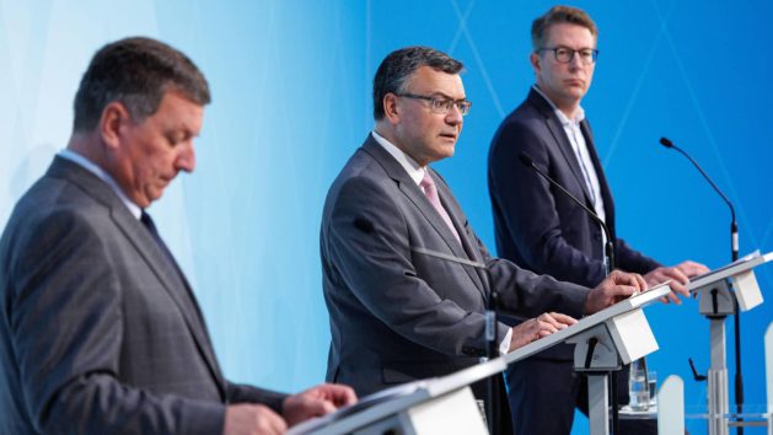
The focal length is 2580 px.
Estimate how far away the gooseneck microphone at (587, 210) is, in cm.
755.5
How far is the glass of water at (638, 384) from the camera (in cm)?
954.7
